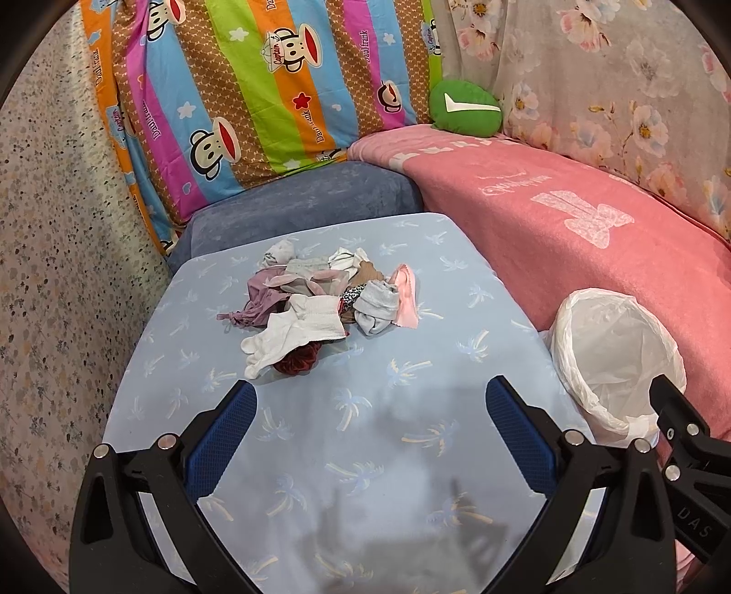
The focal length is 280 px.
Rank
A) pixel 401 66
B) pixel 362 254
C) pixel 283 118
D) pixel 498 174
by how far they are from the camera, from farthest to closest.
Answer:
pixel 401 66, pixel 283 118, pixel 498 174, pixel 362 254

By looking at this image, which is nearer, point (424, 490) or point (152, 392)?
point (424, 490)

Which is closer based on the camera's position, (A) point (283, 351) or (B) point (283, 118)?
(A) point (283, 351)

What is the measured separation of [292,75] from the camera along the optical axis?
71.7cm

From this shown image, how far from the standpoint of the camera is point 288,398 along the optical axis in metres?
0.304

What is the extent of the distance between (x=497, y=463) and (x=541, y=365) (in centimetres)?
13.4

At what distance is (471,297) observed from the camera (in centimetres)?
39.2

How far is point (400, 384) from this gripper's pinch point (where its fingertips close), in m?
0.185

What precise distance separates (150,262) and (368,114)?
98.8 centimetres

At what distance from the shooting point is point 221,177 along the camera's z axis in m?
0.828

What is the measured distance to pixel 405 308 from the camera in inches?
14.79

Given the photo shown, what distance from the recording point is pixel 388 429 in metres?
0.266

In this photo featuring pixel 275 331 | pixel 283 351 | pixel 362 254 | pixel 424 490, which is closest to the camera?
pixel 424 490

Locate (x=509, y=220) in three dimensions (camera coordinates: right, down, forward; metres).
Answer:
(0.288, -0.166, 0.522)

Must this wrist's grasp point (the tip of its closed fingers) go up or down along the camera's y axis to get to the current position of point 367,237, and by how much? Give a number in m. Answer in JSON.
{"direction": "up", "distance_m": 0.157}

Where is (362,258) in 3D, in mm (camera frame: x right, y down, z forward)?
(-16, -64, 440)

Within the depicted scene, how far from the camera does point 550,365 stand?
285mm

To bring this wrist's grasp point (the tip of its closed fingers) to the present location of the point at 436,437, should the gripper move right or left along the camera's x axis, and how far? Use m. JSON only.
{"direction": "right", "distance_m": 0.064}

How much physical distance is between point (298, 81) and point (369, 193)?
0.518 metres

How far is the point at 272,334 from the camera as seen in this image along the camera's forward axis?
0.343 meters

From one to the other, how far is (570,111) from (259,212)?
3.837ft

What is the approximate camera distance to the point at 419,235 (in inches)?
21.09

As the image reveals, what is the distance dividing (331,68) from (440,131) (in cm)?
55.4

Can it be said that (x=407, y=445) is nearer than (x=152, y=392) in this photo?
Yes

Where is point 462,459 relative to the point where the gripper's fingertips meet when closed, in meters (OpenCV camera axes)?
(0.088, 0.120, 0.099)

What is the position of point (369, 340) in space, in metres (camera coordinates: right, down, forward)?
(-0.003, 0.052, 0.356)

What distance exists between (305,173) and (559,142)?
3.459ft
